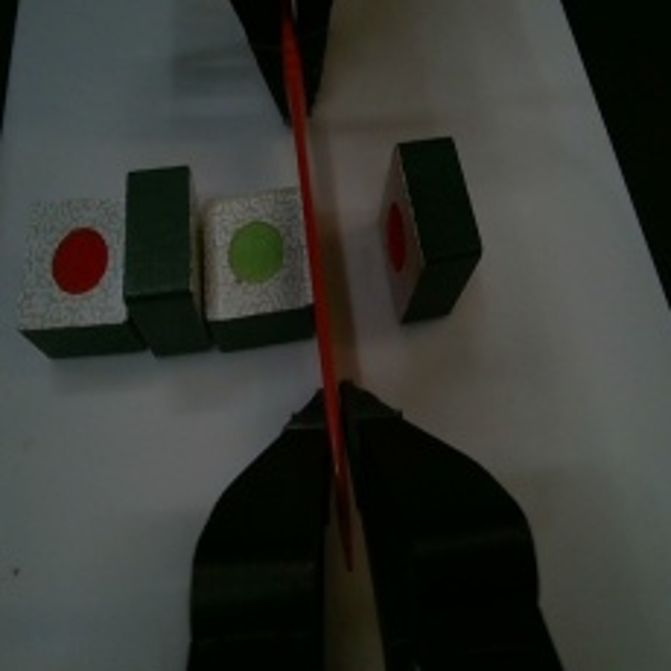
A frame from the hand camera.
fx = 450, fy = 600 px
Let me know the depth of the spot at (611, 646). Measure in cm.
That's 14.1 cm.

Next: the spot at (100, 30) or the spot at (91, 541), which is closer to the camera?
The spot at (91, 541) is closer to the camera.

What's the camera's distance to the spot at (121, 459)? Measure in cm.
I'd say 14.7 cm.

